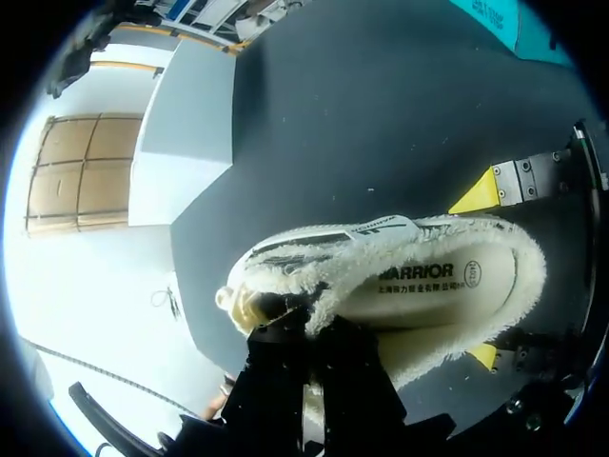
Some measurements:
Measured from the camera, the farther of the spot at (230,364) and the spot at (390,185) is the spot at (230,364).
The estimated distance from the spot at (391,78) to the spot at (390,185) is 0.129 m.
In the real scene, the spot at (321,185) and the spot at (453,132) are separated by 0.149 m, point to point.
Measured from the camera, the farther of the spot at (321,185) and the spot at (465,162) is the spot at (321,185).
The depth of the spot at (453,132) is 0.125 m.
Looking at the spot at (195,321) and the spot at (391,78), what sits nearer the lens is the spot at (391,78).
